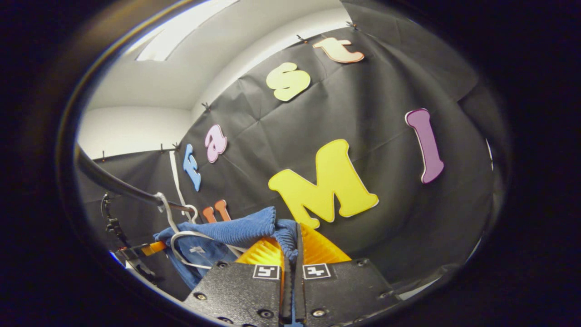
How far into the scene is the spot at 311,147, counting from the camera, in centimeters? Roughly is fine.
The depth is 52 centimeters.
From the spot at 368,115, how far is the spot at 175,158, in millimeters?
Straight line: 1435 millimeters.
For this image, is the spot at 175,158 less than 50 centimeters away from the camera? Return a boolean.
False
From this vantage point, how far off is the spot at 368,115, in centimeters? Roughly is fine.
That's 42 centimeters.
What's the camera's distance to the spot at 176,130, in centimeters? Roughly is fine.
The depth is 151 centimeters.
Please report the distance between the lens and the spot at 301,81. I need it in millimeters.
About 553 millimeters.
